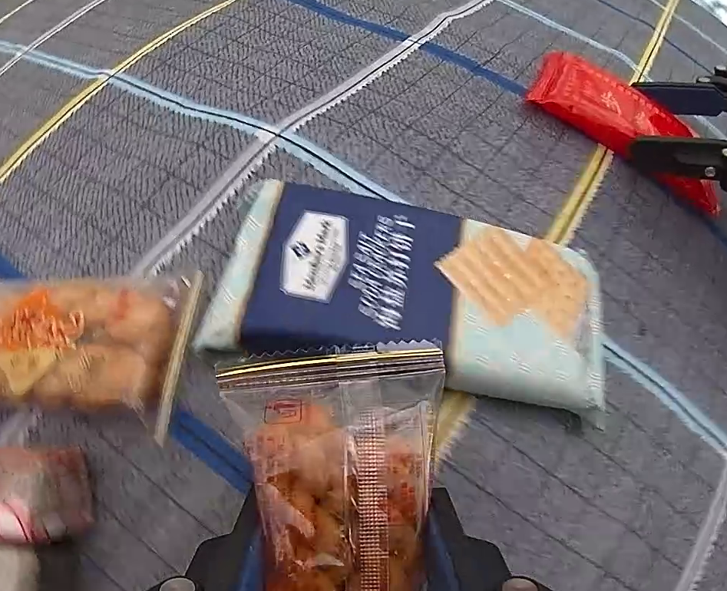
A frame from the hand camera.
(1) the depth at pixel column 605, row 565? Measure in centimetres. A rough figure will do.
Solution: roughly 12 cm
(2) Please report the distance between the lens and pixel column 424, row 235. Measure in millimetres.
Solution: roughly 145 mm
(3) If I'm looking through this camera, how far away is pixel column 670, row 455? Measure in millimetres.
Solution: roughly 134 mm
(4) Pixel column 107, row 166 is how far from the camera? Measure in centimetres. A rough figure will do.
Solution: roughly 17 cm
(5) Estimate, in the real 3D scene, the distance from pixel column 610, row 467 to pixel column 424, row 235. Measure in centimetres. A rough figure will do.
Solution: roughly 10 cm
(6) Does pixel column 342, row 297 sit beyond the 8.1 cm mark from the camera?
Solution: yes
